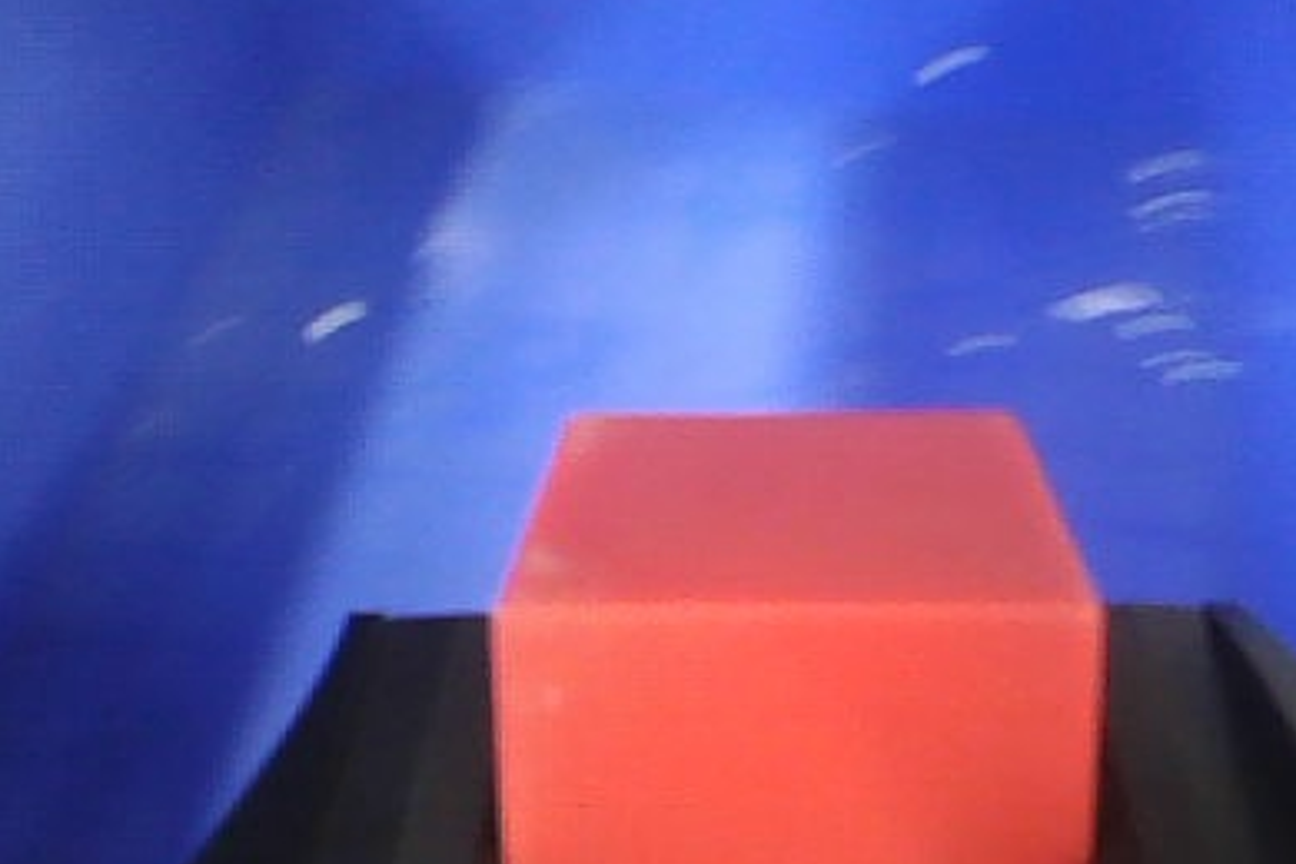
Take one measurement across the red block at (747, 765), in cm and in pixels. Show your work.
Actual size ≈ 3.5 cm
Edges: (496, 765), (1098, 765)
Size in pixels = 1098 - 496 = 602 px
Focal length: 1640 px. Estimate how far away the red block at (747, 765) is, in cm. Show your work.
Distance from the camera = focal length × actual size / size in pixels = 1640 × 3.5 / 602 = 9.5 cm
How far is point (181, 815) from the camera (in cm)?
37.7
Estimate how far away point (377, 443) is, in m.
0.457
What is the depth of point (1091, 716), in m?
0.096
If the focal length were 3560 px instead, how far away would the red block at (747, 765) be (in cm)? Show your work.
Distance from the camera = focal length × actual size / size in pixels = 3560 × 3.5 / 602 = 20.7 cm
